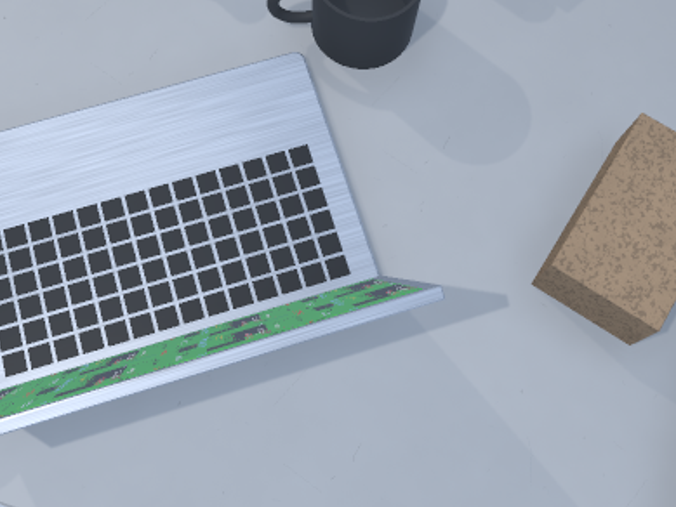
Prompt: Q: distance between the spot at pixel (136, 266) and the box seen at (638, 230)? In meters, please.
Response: 0.369 meters

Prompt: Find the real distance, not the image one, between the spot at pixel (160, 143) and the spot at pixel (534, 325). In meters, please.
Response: 0.322 meters

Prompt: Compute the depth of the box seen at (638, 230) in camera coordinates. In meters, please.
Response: 0.649 meters

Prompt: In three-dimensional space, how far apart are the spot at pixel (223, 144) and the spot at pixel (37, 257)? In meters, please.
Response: 0.167 meters

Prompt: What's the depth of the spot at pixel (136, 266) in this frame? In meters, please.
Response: 0.672 meters

